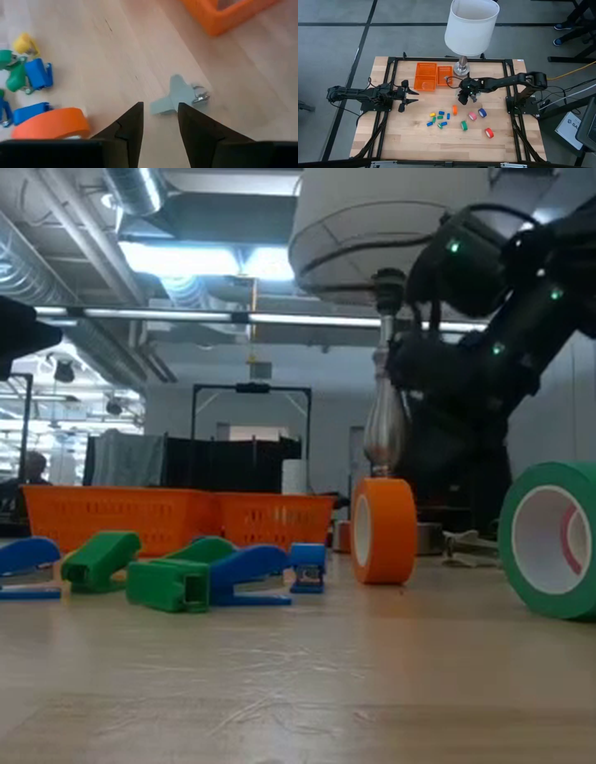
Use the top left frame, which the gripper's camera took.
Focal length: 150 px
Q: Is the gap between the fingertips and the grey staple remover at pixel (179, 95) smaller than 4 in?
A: yes
